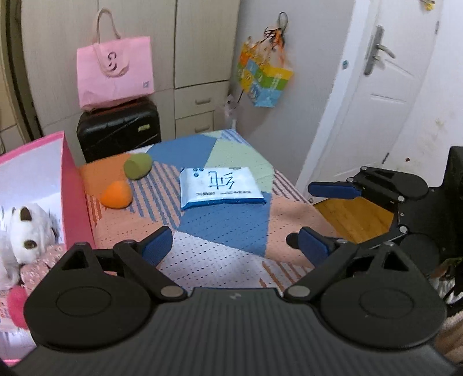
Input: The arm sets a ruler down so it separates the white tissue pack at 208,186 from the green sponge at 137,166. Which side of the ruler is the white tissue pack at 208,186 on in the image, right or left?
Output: right
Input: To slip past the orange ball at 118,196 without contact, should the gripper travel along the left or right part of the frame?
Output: right
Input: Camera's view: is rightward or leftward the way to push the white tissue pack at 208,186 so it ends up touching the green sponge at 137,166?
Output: leftward
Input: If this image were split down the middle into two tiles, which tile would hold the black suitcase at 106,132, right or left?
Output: left
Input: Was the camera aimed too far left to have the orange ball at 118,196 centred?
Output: no
